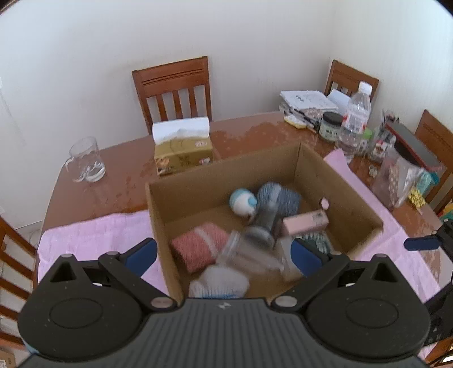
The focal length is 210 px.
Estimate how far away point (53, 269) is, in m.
0.065
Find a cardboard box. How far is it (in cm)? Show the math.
Location: (175, 155)
Edges: (154, 160), (212, 146)
Span in the image = sqrt((212 - 154)^2 + (160 - 146)^2) = 60 px
Physical span ≈ 12.9 cm
Depth = focal length * physical span / span in the image = 210 * 12.9 / 60 = 45.1 cm
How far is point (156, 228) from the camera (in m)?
0.251
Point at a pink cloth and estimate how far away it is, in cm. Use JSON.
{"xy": [117, 231], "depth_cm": 35.8}
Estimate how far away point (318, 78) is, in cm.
122.7
